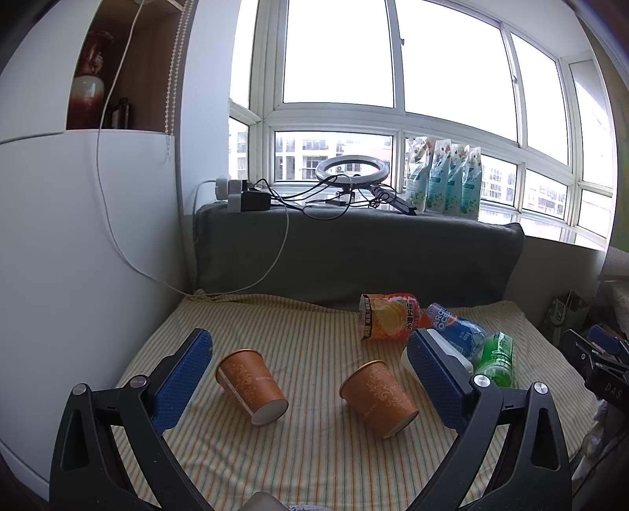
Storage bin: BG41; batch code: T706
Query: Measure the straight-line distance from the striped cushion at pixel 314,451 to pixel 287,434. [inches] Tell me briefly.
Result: Between the striped cushion at pixel 314,451 and pixel 287,434, the distance is 1.5 in.
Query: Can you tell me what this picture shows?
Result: Two black gripper jaws with blue pads reach over a striped surface by a window, where two brown paper cups, a bottle with a green label and some colourful packages are lying.
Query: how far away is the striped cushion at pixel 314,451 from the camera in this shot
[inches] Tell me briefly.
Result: The distance from the camera to the striped cushion at pixel 314,451 is 8.2 in.
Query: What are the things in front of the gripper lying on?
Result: They are lying on a cream-coloured striped fabric surface beside a window.
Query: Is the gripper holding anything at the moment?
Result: The gripper's jaws are open and don't appear to be holding anything.
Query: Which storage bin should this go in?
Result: Storage bin BG41
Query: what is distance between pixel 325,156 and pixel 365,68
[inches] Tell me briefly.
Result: Between pixel 325,156 and pixel 365,68, the distance is 21.9 in.
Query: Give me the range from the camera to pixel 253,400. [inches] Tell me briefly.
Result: The depth of pixel 253,400 is 8.9 in.
